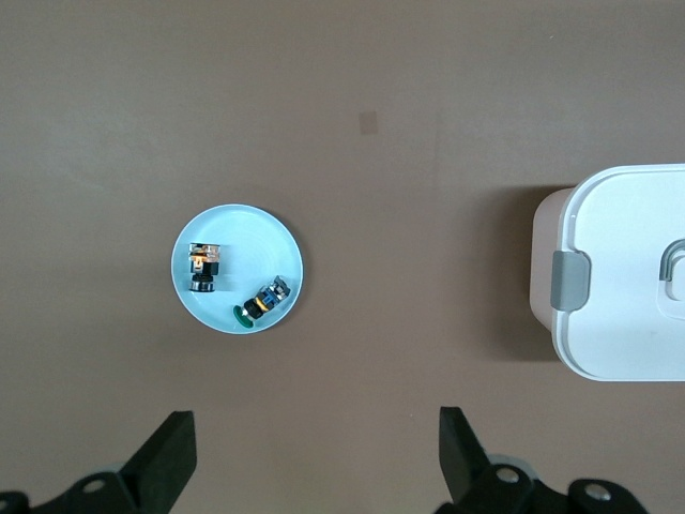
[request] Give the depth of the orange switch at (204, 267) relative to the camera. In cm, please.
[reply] 56 cm.
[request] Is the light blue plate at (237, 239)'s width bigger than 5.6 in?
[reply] Yes.
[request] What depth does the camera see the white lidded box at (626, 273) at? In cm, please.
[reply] 44 cm.
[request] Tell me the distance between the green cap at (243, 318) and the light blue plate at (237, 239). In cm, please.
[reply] 11 cm.
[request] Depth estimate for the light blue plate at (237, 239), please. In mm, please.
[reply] 593 mm.
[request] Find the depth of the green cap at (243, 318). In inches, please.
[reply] 23 in.
